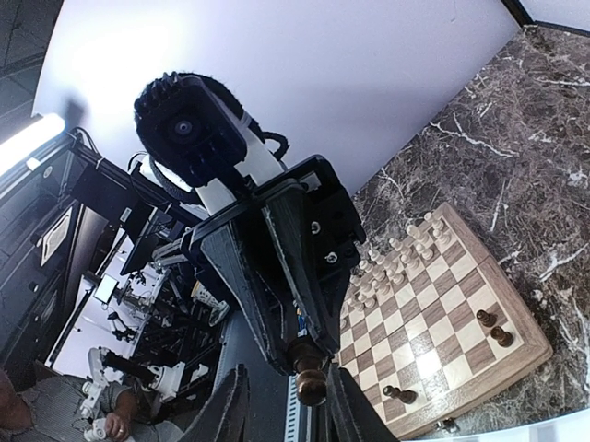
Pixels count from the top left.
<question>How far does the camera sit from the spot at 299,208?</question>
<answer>I'd estimate 14.4 centimeters.</answer>
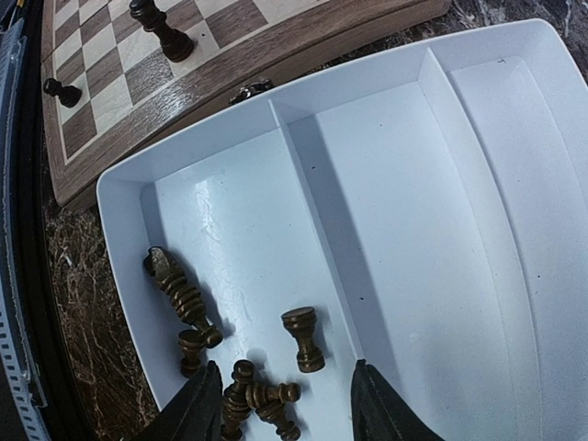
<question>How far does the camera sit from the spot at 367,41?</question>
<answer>I'd estimate 16.1 centimeters.</answer>
